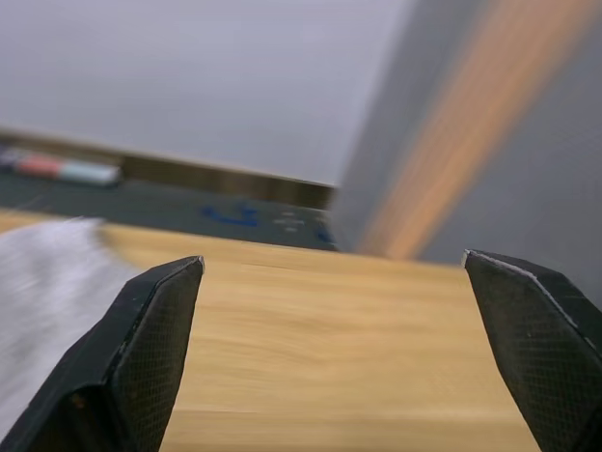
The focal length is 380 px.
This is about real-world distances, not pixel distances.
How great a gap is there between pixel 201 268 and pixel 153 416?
3.8cm

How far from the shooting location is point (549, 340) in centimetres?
6.9

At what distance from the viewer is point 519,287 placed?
7.8 cm

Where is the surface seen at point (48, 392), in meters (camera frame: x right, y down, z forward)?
(-0.038, 0.025, 0.057)

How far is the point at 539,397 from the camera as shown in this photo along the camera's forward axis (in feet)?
0.236

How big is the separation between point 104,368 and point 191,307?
3.5cm

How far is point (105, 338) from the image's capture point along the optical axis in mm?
63

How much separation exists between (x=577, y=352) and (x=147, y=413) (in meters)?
0.075

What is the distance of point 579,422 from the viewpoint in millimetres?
63

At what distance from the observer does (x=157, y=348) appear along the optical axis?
7.4cm

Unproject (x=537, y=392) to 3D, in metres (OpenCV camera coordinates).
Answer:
(0.046, 0.032, 0.073)

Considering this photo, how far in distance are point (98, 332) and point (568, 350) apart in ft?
0.265

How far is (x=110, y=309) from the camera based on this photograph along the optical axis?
0.069 metres

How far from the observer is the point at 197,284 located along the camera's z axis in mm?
97

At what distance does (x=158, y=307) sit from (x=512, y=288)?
0.242 ft

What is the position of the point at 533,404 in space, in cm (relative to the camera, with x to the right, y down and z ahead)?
(4.6, 3.5, 7.4)

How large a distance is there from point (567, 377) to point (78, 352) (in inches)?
3.25

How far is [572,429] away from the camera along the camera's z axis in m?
0.064
